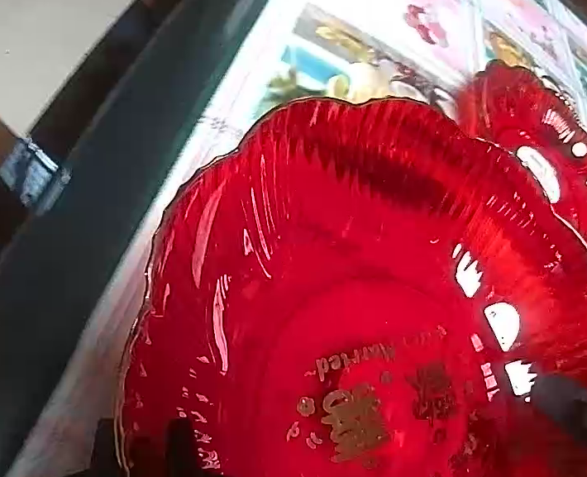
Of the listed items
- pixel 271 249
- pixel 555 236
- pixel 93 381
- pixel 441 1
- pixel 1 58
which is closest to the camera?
pixel 93 381

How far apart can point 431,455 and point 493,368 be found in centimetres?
4.9

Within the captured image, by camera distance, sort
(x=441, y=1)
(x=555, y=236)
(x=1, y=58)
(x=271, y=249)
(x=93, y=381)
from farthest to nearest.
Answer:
(x=1, y=58) → (x=441, y=1) → (x=555, y=236) → (x=271, y=249) → (x=93, y=381)

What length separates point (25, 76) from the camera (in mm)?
1031

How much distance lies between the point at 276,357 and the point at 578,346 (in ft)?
0.435

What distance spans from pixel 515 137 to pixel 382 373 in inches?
8.85

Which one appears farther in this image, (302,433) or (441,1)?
(441,1)

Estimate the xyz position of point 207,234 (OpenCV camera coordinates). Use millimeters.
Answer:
(-26, -1, 152)

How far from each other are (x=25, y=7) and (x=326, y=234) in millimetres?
1321

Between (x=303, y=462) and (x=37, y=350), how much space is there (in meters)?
0.095

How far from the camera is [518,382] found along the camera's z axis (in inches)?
7.66

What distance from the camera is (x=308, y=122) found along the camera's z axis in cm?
17.9

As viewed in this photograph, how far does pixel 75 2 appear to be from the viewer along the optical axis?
1.198 m

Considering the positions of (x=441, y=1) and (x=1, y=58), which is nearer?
(x=441, y=1)

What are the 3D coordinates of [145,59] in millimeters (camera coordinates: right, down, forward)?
(-65, -86, 224)

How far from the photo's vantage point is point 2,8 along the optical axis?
109.7 centimetres

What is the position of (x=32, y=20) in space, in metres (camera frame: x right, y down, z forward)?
(-0.628, -0.593, 1.113)

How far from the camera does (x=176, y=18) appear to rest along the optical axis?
0.808ft

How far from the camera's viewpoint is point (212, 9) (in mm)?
261

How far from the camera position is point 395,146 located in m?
0.194

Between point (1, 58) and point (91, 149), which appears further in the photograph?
point (1, 58)

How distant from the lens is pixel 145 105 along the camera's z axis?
0.696ft

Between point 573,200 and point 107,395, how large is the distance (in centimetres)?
33.1
